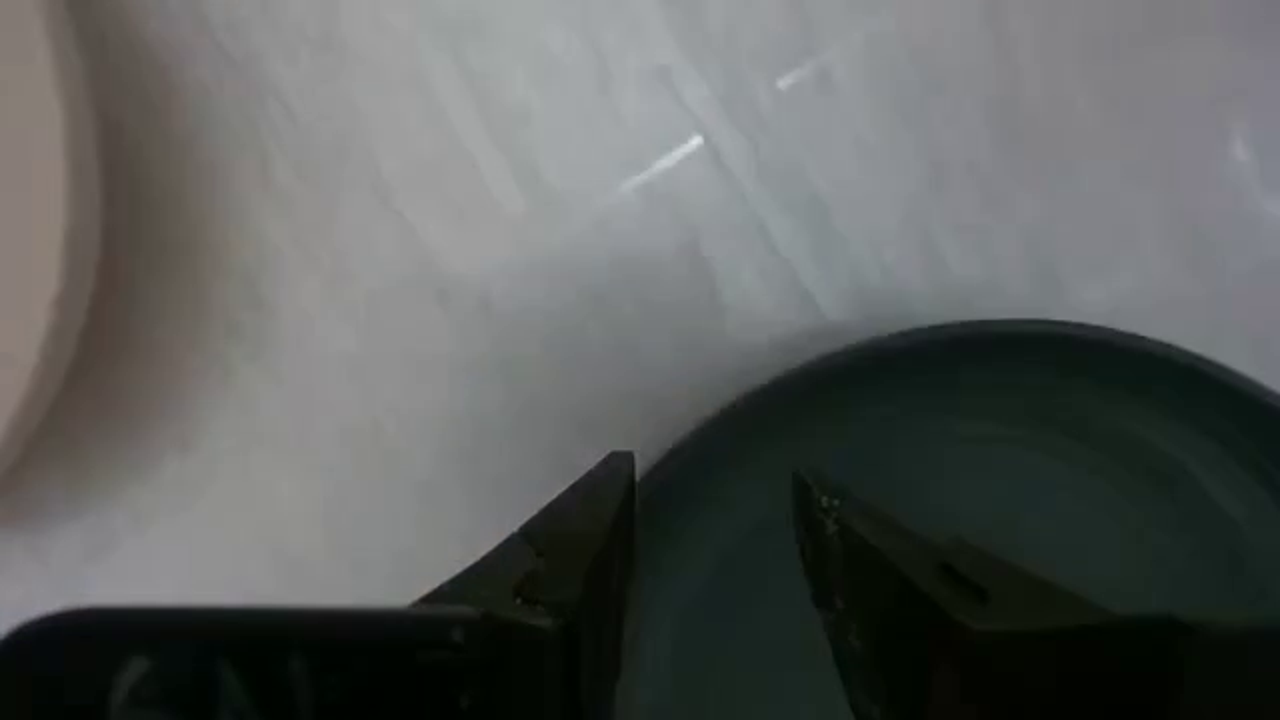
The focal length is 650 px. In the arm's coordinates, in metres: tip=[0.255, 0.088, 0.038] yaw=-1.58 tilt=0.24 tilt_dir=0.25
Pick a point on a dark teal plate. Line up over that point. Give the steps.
Dark teal plate: at (1055, 441)
Going straight down, the gripper lands at: (699, 424)
Error right in the image ≈ 0.080 m
Error up in the image ≈ -0.003 m
Image right, in the arm's axes = (cos(yaw), sin(yaw)) = (cos(-1.58), sin(-1.58)) = (-0.009, -1.000)
Image up, in the arm's axes = (-sin(yaw), cos(yaw)) = (1.000, -0.009)
Move = error right × image right + error up × image up = 0.080 × (-0.009, -1.000) + (-0.003) × (1.000, -0.009) = (-0.004, -0.080) m
Goal = tip + move = (0.255, 0.088) + (-0.004, -0.080) = (0.251, 0.008) m
Length of the move = √((-0.004)² + (-0.080)²) = 0.080 m
Lined up before moving (within 0.02 m)? 0.080 ≥ 0.02, so no
